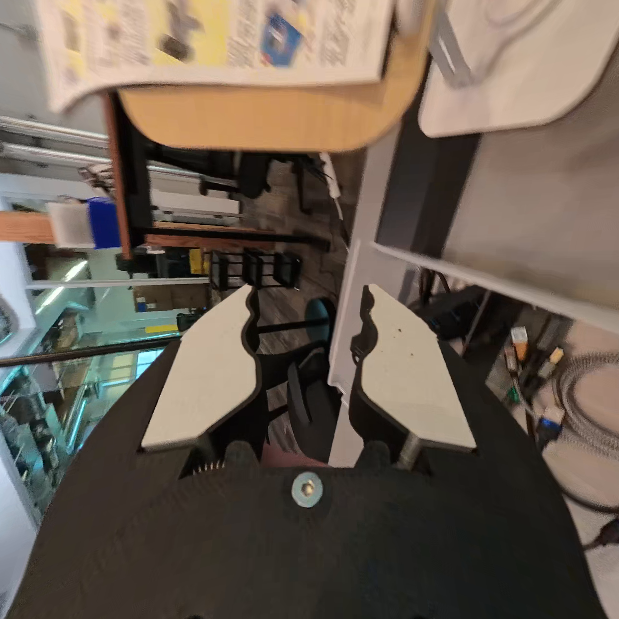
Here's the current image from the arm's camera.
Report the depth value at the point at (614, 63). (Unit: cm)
19.1
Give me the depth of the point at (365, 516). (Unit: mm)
45
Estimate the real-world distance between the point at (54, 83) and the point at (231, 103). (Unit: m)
0.280
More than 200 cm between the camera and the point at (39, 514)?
Yes.
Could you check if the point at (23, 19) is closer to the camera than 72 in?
No.
